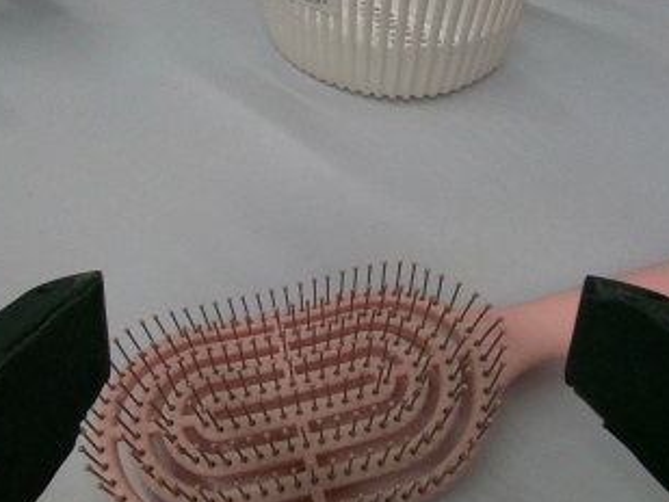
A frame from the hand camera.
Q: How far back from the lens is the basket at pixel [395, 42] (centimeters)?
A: 22.5 centimeters
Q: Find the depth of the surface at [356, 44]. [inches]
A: 9.2 inches
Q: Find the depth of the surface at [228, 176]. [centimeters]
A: 22.1 centimeters
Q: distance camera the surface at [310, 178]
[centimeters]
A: 22.0 centimeters
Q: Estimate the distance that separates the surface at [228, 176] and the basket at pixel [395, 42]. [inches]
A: 4.0 inches
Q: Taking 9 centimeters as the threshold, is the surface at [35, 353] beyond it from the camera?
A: no
